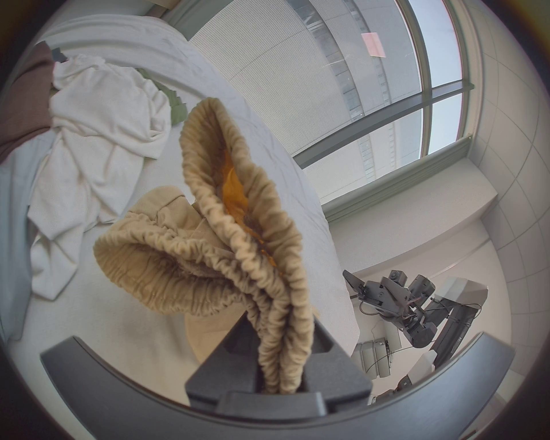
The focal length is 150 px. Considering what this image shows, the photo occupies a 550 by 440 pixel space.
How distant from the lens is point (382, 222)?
1.707 m

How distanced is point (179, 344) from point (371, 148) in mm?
1840

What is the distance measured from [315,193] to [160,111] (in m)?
1.465

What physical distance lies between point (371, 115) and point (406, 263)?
87.08 inches

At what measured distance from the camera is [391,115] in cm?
95.9

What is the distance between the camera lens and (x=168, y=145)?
0.197m

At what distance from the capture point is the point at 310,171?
148.5 centimetres

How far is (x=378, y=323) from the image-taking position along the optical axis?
1.737 metres

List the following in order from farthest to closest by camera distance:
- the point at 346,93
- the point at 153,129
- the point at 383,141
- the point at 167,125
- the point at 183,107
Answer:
the point at 383,141 → the point at 346,93 → the point at 183,107 → the point at 167,125 → the point at 153,129

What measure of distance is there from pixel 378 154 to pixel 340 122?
1.918 feet

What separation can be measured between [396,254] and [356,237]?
1.835ft

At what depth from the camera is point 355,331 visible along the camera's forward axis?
759 millimetres

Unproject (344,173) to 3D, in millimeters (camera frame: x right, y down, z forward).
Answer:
(779, -532, 1533)

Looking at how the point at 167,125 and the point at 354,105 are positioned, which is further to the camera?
the point at 354,105

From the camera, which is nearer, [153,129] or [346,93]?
[153,129]

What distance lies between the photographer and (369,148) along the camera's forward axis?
50.96 inches

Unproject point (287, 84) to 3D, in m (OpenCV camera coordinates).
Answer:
(0.094, -1.015, 0.865)

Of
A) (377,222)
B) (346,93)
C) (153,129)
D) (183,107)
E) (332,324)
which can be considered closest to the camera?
(153,129)

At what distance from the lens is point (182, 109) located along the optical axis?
21.5 cm

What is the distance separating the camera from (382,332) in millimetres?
1638

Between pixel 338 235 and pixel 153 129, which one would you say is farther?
pixel 338 235

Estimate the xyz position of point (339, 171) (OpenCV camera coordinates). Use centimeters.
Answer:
(70.0, -53.9, 151.1)

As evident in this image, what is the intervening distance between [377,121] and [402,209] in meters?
1.211
